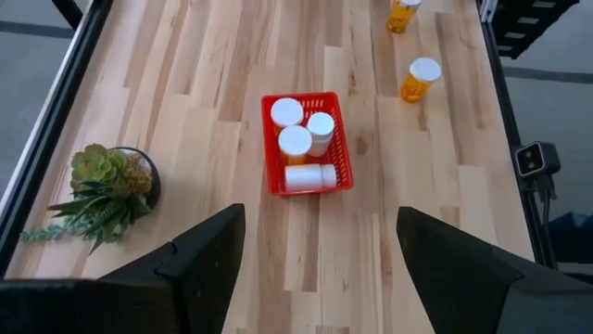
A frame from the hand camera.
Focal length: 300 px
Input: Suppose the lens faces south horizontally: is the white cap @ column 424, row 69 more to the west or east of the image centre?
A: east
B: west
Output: B
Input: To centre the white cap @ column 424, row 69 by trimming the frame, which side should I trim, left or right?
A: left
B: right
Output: A
